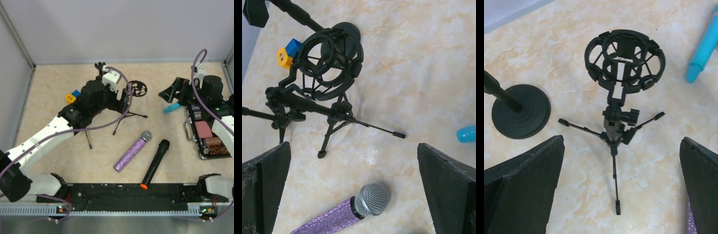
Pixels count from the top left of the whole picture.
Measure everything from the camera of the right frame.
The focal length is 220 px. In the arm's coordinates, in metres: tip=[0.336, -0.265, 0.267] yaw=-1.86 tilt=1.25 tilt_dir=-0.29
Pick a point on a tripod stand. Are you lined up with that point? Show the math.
Tripod stand: pixel (617, 130)
Spot straight below the gripper: (619, 177)
Error right in the image ≈ -0.002 m
Error up in the image ≈ 0.036 m
Image right, in the arm's axes = (cos(yaw), sin(yaw)) = (cos(-1.86), sin(-1.86)) = (-0.285, -0.958)
Image up, in the arm's axes = (-sin(yaw), cos(yaw)) = (0.958, -0.285)
Move = error right × image right + error up × image up = -0.002 × (-0.285, -0.958) + 0.036 × (0.958, -0.285) = (0.035, -0.008) m
Target = tip + move = (0.336, -0.265) + (0.035, -0.008) = (0.371, -0.273) m
Length of the move = √(0.035² + (-0.008)²) = 0.036 m
Lined up (within 0.02 m)? 0.036 ≥ 0.02, so no
